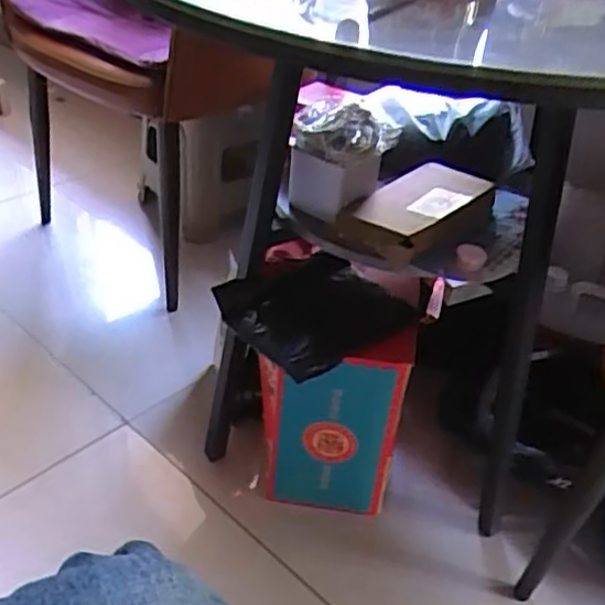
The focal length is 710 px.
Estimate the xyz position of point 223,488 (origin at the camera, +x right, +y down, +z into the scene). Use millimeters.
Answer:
(-118, 278, 1054)

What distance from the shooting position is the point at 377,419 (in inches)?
35.38

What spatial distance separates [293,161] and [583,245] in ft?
1.584

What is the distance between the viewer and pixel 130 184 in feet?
5.483

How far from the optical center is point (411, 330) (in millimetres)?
832

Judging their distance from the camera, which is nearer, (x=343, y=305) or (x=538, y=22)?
(x=538, y=22)

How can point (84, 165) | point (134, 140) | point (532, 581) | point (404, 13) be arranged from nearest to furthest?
point (404, 13), point (532, 581), point (134, 140), point (84, 165)

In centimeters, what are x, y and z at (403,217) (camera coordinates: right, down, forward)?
(11.9, -10.0, 83.4)

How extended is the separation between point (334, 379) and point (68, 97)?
5.442 ft

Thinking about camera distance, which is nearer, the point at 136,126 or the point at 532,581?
the point at 532,581

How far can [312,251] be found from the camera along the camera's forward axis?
3.358 feet

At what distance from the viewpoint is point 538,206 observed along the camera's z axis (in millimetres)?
768

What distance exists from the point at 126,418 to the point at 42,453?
0.470 feet

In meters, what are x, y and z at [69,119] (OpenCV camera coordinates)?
(-0.692, -0.544, 2.132)

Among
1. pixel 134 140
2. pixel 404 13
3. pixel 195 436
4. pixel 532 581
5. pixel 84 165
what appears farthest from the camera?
pixel 84 165

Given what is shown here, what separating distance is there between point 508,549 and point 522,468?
11.2 cm

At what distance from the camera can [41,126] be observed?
1.481 m

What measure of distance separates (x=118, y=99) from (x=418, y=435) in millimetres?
724

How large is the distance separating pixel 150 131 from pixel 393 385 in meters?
0.962

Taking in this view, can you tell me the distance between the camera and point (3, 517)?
1.021 m

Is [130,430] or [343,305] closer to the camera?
[343,305]

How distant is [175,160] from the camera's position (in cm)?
158.3

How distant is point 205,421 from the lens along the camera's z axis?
1.119 m
